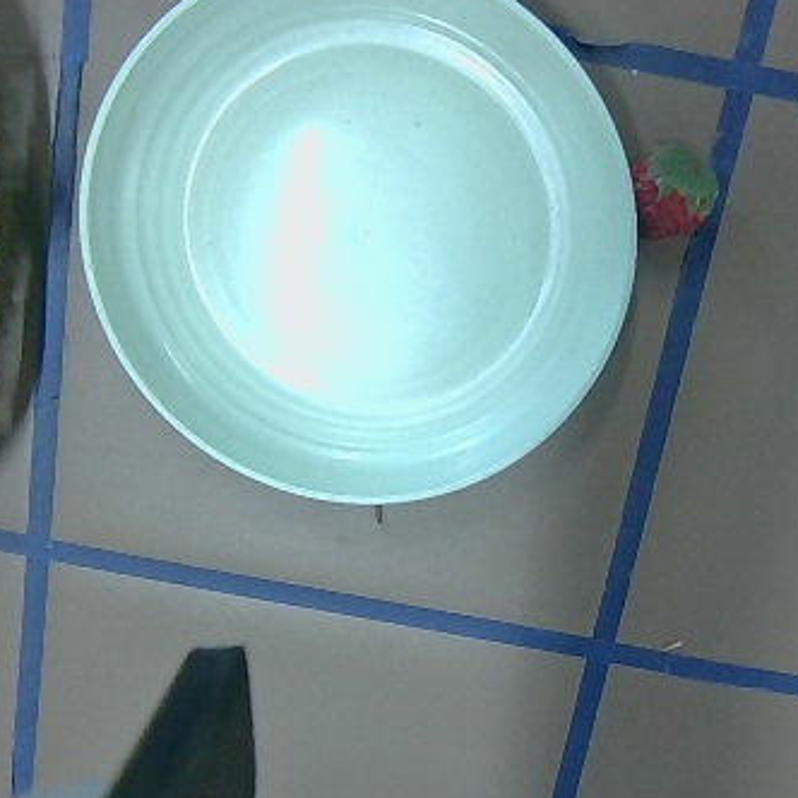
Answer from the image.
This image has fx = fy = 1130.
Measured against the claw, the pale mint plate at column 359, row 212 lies left.
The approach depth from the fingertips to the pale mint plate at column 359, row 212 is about 27 centimeters.
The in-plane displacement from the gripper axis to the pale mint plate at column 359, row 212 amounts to 7 centimeters left and 5 centimeters up.
